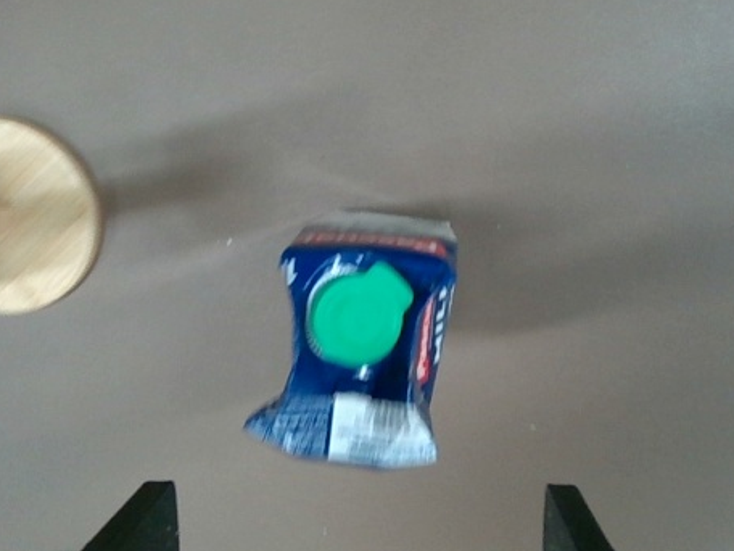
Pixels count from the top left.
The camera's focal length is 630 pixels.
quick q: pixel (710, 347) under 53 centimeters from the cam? Yep.
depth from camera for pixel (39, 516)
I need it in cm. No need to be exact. 45 centimeters.
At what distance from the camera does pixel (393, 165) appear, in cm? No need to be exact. 39 centimeters.
